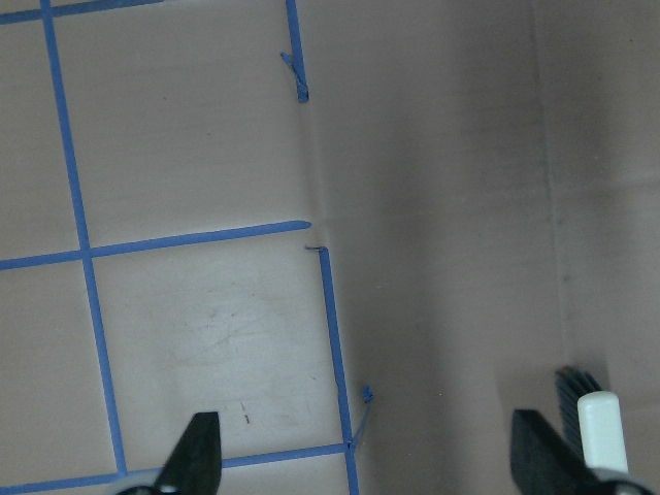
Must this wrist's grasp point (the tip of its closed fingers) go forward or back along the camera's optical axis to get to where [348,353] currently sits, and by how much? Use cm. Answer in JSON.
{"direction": "forward", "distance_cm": 33.7}

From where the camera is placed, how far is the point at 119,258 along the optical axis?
1.599 ft

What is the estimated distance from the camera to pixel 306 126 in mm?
482

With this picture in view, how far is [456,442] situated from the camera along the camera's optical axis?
0.505 metres

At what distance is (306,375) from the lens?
1.633 feet

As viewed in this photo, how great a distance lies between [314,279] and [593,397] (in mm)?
286

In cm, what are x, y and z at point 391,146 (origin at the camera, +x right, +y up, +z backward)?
(5.9, 10.4, -48.4)

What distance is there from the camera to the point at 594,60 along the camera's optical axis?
48.0 centimetres

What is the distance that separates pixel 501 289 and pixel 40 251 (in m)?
0.473

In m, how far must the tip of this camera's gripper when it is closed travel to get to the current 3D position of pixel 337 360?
0.342

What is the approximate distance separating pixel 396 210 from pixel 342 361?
165 millimetres

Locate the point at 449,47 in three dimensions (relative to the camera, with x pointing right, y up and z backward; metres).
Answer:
(0.116, 0.201, -0.478)

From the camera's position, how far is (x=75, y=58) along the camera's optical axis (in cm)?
47.4

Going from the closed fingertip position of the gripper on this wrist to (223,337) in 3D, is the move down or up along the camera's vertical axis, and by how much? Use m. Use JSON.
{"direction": "down", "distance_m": 0.034}

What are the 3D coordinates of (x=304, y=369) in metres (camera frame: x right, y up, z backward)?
(-0.029, -0.125, -0.497)

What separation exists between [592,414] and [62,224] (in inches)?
21.53

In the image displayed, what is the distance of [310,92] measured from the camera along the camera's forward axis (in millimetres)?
480

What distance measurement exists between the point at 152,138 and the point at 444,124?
29.5 cm

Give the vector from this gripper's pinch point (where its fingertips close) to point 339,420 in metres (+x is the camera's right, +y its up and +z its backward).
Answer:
(-0.005, -0.121, -0.341)

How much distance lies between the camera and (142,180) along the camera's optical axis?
0.483 metres

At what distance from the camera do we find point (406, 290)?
0.493 metres

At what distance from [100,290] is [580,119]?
0.518 m
